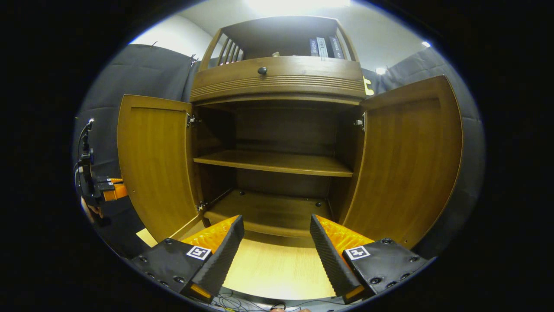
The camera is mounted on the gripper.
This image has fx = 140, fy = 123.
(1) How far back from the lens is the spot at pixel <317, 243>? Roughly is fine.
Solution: approximately 104 millimetres
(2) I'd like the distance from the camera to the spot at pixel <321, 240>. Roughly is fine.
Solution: approximately 96 millimetres
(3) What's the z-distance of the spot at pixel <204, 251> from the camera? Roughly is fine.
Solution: approximately 61 millimetres
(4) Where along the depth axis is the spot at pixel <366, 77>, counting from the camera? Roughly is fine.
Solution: approximately 787 millimetres
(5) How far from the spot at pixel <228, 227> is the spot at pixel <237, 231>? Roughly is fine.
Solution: approximately 13 millimetres
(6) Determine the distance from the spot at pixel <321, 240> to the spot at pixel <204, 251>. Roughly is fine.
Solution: approximately 93 millimetres
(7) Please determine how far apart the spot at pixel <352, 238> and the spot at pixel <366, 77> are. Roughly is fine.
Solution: approximately 1295 millimetres
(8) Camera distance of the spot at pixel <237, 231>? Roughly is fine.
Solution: approximately 120 millimetres
